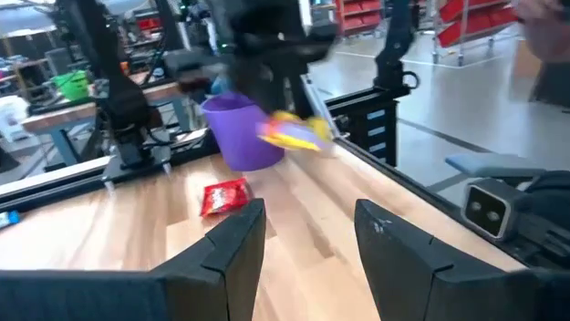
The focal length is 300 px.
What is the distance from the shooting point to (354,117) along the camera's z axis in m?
0.686

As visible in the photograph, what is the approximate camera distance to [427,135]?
96.28 inches

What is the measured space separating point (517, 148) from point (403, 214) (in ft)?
7.342

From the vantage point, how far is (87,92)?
1629mm

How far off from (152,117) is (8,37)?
5.592 m

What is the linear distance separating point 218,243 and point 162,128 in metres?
0.631

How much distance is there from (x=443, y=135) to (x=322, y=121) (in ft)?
8.058

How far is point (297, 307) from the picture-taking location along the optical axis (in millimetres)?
264

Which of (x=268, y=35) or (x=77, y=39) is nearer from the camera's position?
(x=268, y=35)

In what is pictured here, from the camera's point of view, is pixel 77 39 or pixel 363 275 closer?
pixel 363 275

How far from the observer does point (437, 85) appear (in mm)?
3488

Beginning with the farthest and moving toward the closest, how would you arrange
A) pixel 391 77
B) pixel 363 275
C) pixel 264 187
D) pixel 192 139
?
1. pixel 391 77
2. pixel 192 139
3. pixel 264 187
4. pixel 363 275

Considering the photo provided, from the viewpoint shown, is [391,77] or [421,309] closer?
[421,309]

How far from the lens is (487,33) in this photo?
13.604ft

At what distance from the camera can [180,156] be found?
59.0 centimetres

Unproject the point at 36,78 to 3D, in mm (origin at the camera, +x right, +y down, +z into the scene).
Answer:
(-3896, -1277, 4603)

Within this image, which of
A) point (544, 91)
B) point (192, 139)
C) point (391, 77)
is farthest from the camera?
point (544, 91)

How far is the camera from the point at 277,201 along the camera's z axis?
1.377 ft

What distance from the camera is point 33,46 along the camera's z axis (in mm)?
4440

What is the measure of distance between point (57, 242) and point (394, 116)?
69.8cm

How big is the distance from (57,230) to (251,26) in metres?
0.431

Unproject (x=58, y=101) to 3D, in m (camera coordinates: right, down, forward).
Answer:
(-1.238, -0.322, 1.609)

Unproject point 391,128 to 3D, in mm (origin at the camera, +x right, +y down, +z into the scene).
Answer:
(262, -79, 723)
